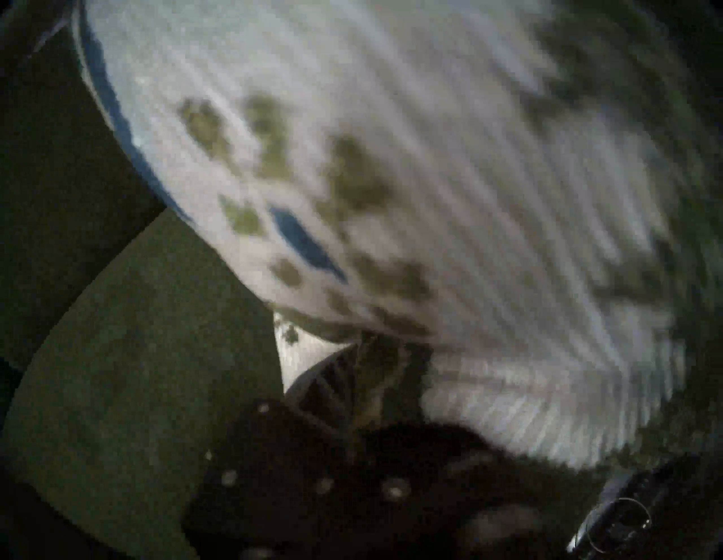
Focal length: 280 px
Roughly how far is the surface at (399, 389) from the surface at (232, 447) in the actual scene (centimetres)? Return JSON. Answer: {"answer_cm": 5.2}
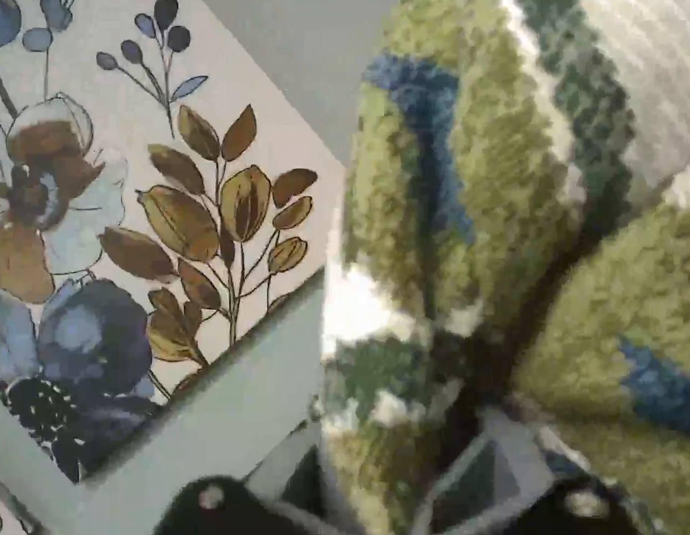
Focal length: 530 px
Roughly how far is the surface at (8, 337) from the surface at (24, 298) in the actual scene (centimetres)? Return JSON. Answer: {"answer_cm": 5.9}
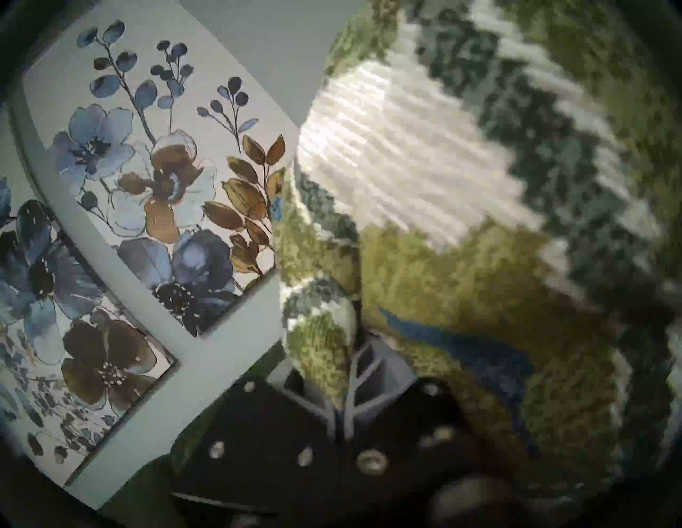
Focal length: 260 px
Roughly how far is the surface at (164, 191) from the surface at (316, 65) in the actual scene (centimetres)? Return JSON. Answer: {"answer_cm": 63.1}
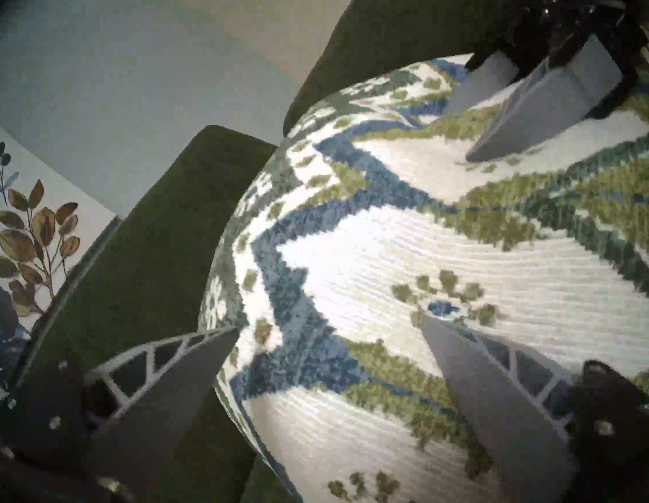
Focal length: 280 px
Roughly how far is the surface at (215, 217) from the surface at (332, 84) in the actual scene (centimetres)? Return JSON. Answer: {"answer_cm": 34.7}
